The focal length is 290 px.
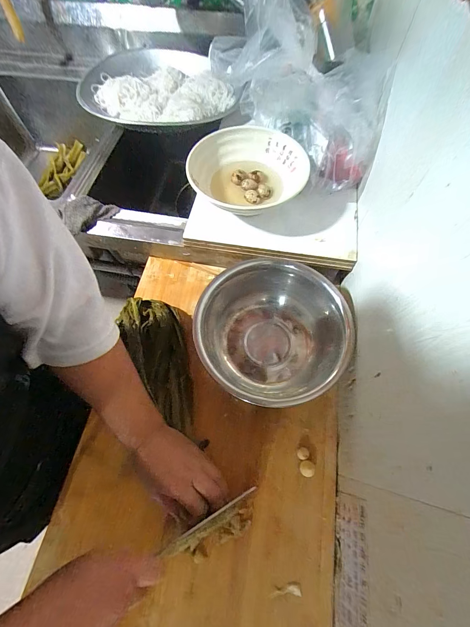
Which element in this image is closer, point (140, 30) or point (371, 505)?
point (371, 505)

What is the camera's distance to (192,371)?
474mm

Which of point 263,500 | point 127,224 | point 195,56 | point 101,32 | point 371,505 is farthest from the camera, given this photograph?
point 101,32

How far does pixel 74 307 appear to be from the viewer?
283mm

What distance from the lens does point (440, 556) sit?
0.19 m

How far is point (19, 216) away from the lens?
219 mm

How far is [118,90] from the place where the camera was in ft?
2.20

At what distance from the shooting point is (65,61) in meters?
0.82

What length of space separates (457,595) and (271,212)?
1.654 ft

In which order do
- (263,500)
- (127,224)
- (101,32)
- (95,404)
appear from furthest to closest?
1. (101,32)
2. (127,224)
3. (263,500)
4. (95,404)

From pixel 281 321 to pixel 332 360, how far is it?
11.3cm

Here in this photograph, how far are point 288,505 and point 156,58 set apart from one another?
1018 millimetres

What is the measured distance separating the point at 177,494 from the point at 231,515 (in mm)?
99

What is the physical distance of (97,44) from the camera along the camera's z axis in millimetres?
792

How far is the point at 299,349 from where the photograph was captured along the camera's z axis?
499mm

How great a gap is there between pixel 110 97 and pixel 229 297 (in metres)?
0.58

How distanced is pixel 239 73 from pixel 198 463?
58.1 cm

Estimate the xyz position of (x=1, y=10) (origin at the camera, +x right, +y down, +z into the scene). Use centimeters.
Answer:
(-59.6, -77.4, 73.0)

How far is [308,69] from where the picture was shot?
0.43m

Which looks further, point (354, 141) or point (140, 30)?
point (140, 30)

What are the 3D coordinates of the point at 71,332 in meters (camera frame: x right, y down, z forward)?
(-0.165, 0.019, 0.287)

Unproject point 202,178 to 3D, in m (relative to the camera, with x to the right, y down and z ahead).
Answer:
(-0.059, -0.246, 0.519)

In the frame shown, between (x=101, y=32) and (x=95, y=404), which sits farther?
(x=101, y=32)
